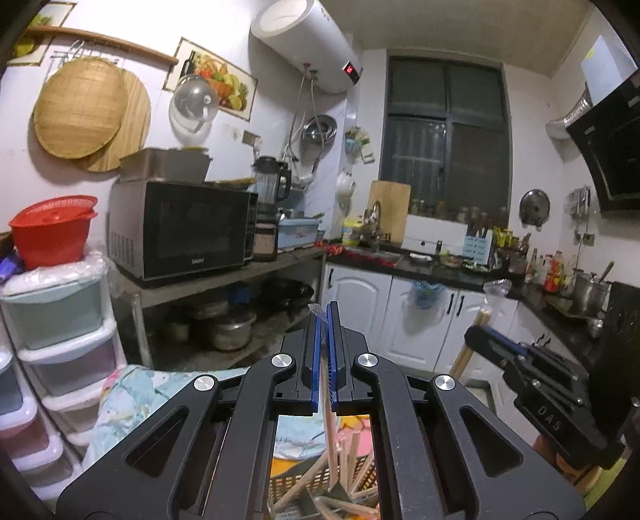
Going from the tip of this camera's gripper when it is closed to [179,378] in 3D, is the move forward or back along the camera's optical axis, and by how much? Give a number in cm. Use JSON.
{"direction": "forward", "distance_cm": 32.9}

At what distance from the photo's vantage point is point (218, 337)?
86.6cm

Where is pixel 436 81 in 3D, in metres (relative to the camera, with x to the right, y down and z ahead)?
(1.086, -1.617, 1.681)

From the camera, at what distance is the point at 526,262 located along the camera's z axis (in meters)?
1.36

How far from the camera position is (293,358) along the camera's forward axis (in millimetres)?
80

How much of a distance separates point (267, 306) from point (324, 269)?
424 mm

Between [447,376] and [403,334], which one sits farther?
[403,334]

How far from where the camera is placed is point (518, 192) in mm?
1428

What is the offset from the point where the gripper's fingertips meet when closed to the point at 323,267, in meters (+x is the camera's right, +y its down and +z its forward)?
(0.020, 0.046, 1.416)

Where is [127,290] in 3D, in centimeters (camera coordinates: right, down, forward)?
(-49.4, 9.2, 48.9)

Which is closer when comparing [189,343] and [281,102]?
[189,343]

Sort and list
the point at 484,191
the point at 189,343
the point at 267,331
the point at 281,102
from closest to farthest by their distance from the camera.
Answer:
the point at 189,343 < the point at 267,331 < the point at 281,102 < the point at 484,191

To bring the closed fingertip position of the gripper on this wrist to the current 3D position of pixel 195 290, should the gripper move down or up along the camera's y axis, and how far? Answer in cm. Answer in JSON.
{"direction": "down", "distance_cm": 6.9}

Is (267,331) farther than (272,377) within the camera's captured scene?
Yes

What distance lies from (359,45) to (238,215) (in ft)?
6.94

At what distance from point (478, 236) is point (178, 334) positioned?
2006 mm

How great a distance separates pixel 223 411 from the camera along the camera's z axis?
61 millimetres

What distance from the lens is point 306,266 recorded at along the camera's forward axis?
1.60 m

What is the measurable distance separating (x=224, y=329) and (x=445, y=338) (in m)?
1.23

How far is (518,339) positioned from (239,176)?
1.80m

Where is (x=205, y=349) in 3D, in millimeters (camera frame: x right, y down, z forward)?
(-463, 381, 872)

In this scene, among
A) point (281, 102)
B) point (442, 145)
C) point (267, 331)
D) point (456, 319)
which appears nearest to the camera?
point (267, 331)

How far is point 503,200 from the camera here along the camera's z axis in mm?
1549

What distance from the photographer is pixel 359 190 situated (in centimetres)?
198.2

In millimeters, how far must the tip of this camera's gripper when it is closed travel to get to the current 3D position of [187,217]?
624

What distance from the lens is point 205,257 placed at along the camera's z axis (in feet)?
2.29

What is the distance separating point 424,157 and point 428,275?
1.16 m
